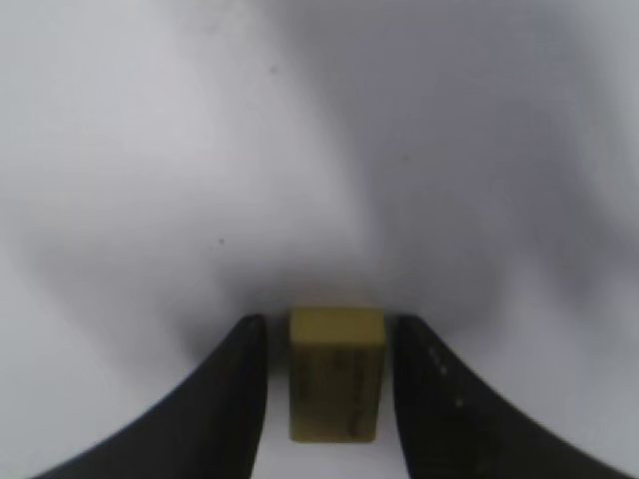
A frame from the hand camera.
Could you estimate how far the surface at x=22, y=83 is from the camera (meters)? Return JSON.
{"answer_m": 0.091}
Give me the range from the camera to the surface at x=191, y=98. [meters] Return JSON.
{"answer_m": 0.093}
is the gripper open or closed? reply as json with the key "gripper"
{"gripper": "open"}
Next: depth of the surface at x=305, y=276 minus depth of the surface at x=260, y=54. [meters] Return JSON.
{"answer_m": 0.022}
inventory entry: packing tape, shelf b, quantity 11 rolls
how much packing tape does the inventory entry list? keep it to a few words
11 rolls
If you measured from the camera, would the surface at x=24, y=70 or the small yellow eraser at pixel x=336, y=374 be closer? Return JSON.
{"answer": "surface at x=24, y=70"}
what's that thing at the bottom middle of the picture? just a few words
a small mustard-yellow rectangular block
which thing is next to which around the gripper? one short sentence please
the mustard-yellow block is between the two black gripper fingers.
